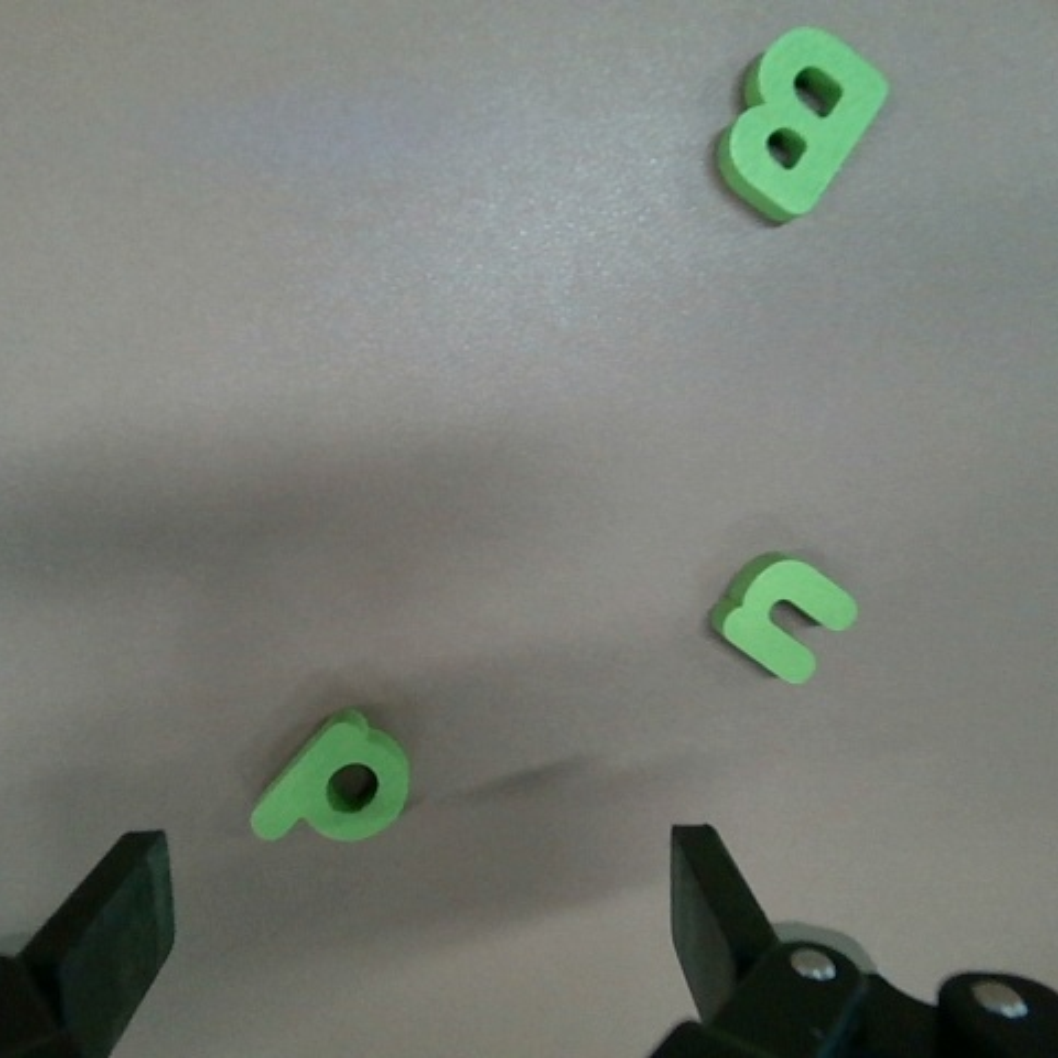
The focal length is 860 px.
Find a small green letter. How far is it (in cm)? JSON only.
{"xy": [785, 148], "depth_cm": 16.8}
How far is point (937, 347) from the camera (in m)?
0.180
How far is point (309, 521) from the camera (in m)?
0.175
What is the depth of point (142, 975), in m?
0.136
